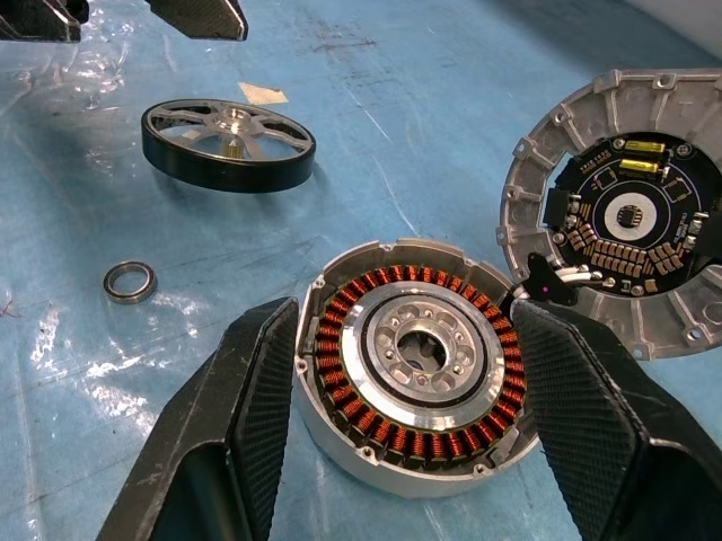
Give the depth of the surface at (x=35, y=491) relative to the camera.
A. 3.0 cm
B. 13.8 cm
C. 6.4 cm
B. 13.8 cm

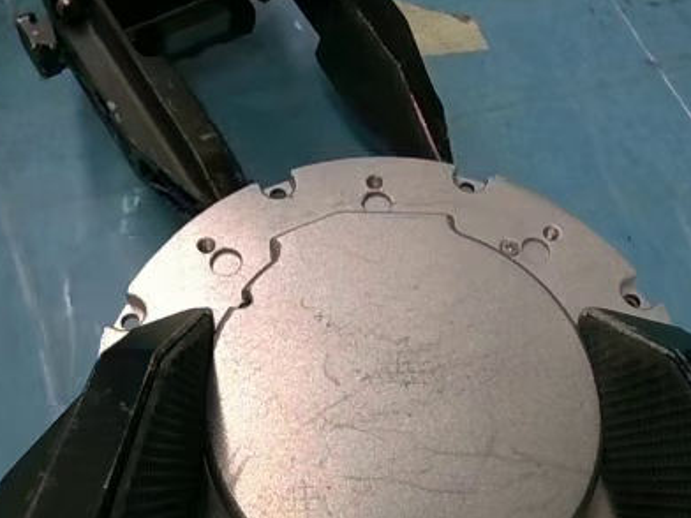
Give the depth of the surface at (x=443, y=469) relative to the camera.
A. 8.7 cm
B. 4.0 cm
A. 8.7 cm

